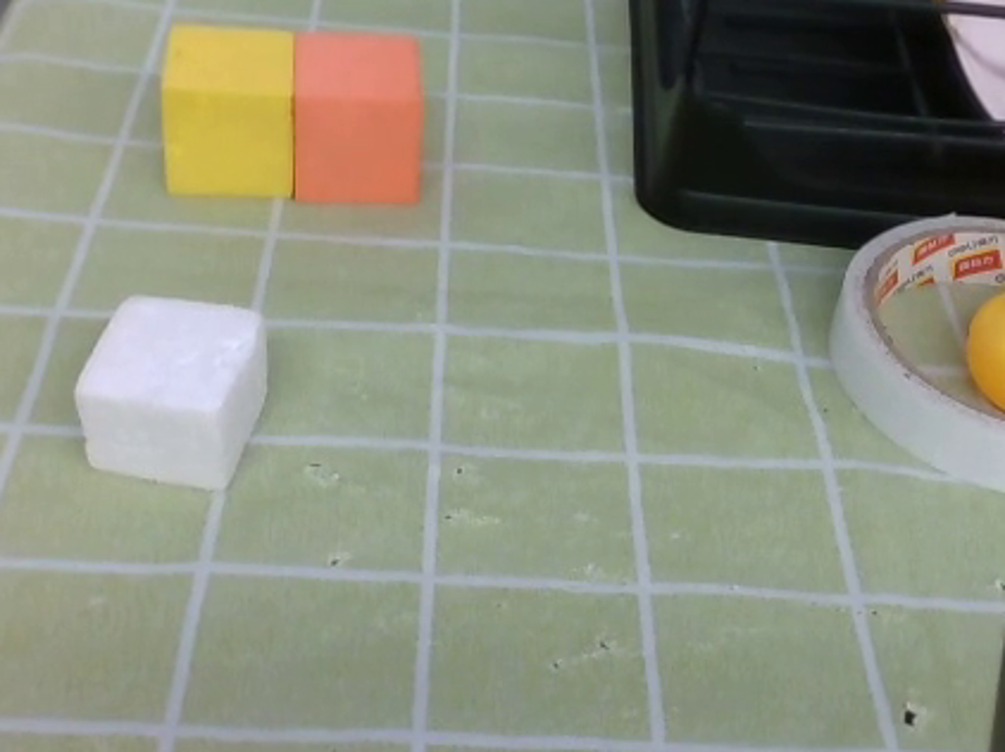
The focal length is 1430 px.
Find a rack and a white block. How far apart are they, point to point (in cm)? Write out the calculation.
Rack: pixel (751, 127), depth: about 37.9 cm
White block: pixel (170, 391), depth: about 29.1 cm
Offset in the image plane: about 14.5 cm
Depth offset = 37.9 - 29.1 = 8.8 cm
Total distance = sqrt(offset in the image plane^2 + depth offset^2) = sqrt(14.5^2 + 8.8^2) = 17.0 cm
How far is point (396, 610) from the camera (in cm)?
28.5
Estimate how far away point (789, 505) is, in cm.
31.6
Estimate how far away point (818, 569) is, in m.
0.302
